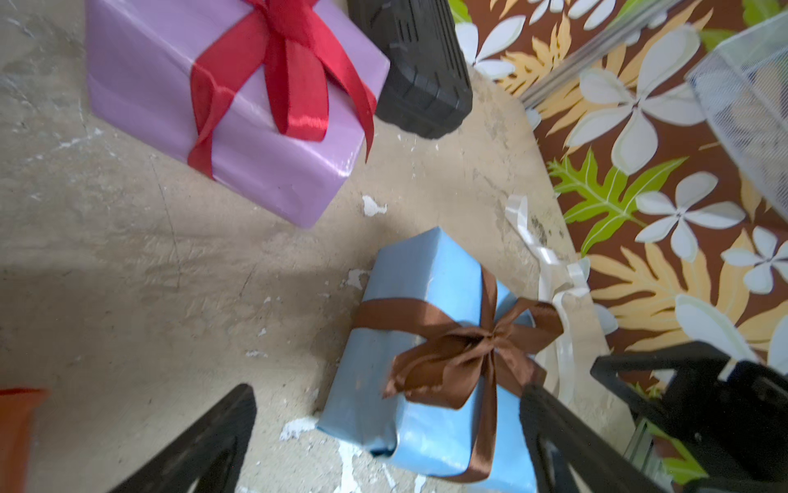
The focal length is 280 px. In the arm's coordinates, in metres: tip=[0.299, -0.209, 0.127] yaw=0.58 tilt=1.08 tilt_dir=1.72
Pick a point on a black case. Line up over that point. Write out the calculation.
Black case: at (425, 101)
Spot straight below the gripper: (282, 396)
Offset right in the picture ≈ 0.087 m
Offset up in the picture ≈ 0.266 m
Picture right, in the arm's axes = (cos(yaw), sin(yaw)) = (cos(0.58), sin(0.58)) = (0.836, 0.548)
Picture up, in the arm's axes = (-sin(yaw), cos(yaw)) = (-0.548, 0.836)
Move = offset right × picture right + offset up × picture up = 0.087 × (0.836, 0.548) + 0.266 × (-0.548, 0.836) = (-0.073, 0.270) m
Target = tip + move = (0.299, -0.209) + (-0.073, 0.270) = (0.226, 0.061) m
Length of the move = √((-0.073)² + 0.270²) = 0.280 m
Lined up already (within 0.02 m)? 0.280 ≥ 0.02, so no
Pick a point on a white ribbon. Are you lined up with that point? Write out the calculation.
White ribbon: at (515, 213)
Spot straight below the gripper: (282, 396)
Offset right in the picture ≈ 0.319 m
Offset up in the picture ≈ 0.241 m
Picture right, in the arm's axes = (cos(yaw), sin(yaw)) = (cos(0.58), sin(0.58)) = (0.836, 0.548)
Picture up, in the arm's axes = (-sin(yaw), cos(yaw)) = (-0.548, 0.836)
Move = offset right × picture right + offset up × picture up = 0.319 × (0.836, 0.548) + 0.241 × (-0.548, 0.836) = (0.135, 0.376) m
Target = tip + move = (0.299, -0.209) + (0.135, 0.376) = (0.434, 0.167) m
Length of the move = √(0.135² + 0.376²) = 0.400 m
Lined up (within 0.02 m)? 0.400 ≥ 0.02, so no
